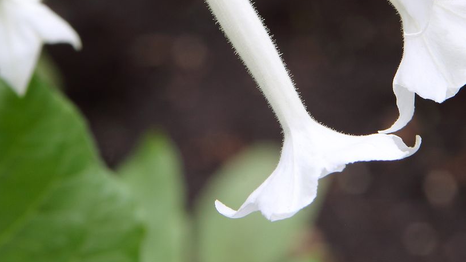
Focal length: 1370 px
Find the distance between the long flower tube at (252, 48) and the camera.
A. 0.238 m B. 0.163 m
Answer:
A
